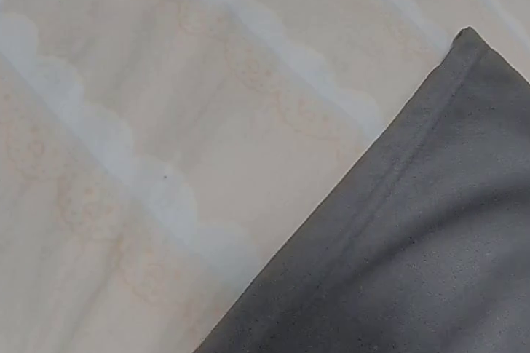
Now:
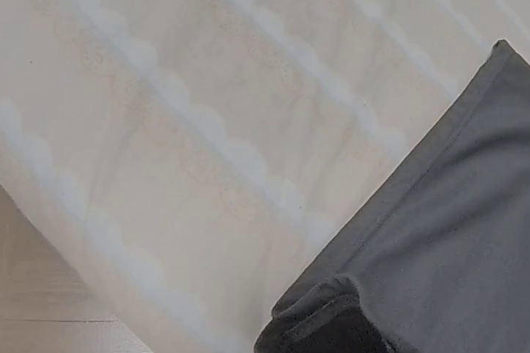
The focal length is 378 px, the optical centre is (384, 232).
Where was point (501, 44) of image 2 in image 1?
[465, 35]
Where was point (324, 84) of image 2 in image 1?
[85, 146]
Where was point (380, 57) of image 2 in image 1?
[217, 73]
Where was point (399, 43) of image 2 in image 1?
[264, 42]
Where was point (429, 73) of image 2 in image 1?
[321, 93]
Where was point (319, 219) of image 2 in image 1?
out of view
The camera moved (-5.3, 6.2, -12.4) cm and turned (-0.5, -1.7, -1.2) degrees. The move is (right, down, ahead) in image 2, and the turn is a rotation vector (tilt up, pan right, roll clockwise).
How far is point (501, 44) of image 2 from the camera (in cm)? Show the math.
Match in image 1: (465, 35)
Lens distortion: too large to triangulate
Estimated depth ≈ 31.1 cm
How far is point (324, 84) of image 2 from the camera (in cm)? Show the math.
Match in image 1: (85, 146)
Lens distortion: too large to triangulate
Estimated depth ≈ 22.5 cm
